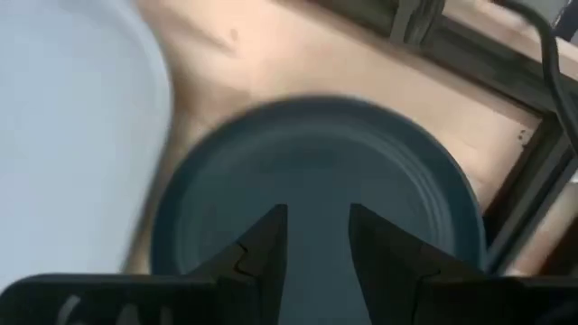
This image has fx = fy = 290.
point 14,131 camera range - 18.6 cm
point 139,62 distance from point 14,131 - 9.8 cm
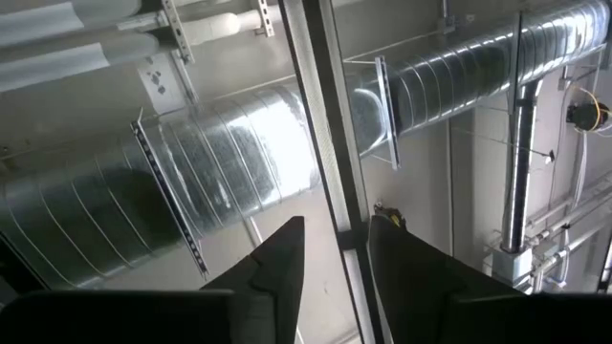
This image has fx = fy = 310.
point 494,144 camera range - 187.9 cm
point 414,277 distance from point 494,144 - 213.6 cm
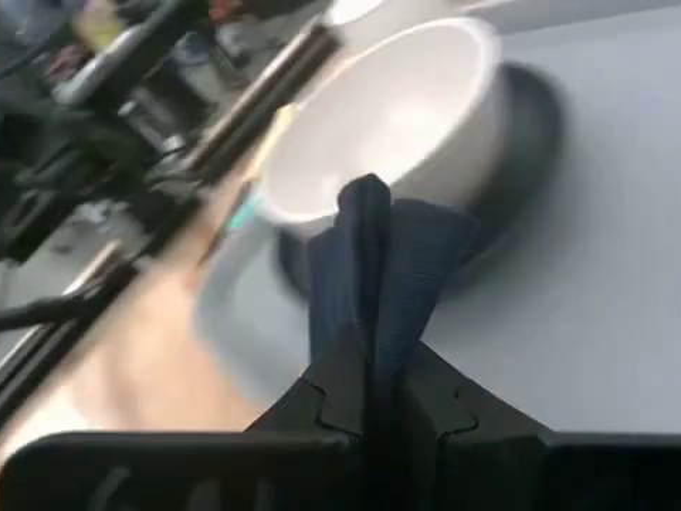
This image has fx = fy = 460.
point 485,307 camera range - 22.9 cm
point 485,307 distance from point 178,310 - 29.0 cm
